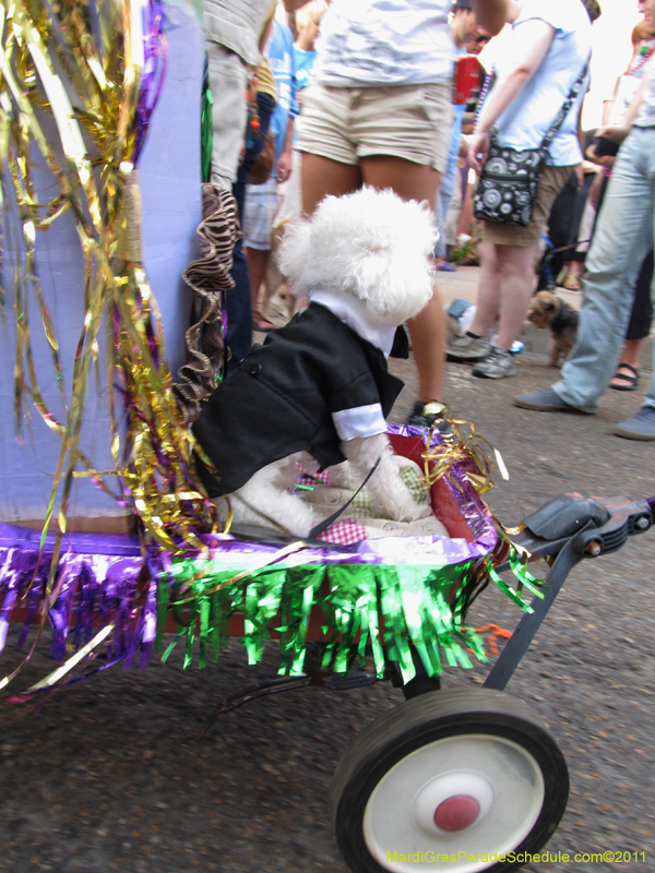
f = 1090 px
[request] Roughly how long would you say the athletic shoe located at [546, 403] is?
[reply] Around 0.28 m
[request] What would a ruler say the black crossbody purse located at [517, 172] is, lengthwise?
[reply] Around 0.68 m
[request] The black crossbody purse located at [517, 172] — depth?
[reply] Around 3.76 m
